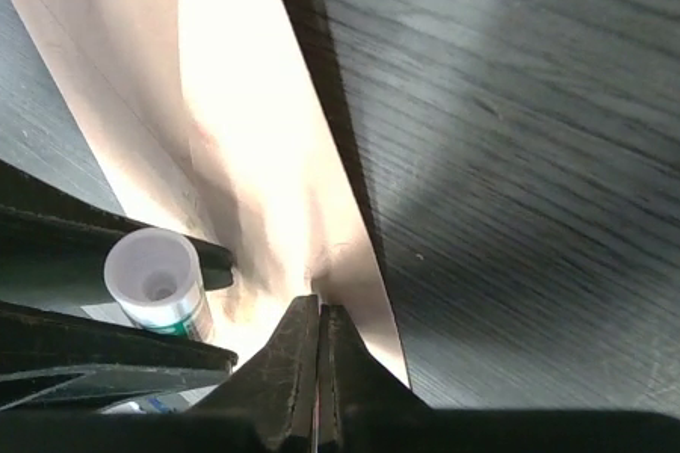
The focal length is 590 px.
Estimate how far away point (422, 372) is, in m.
0.140
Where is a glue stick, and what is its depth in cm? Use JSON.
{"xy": [151, 271], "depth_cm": 12.6}
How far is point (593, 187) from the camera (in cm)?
7.9
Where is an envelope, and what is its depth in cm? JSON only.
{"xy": [162, 32], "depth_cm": 12.0}
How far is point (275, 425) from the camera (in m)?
0.073
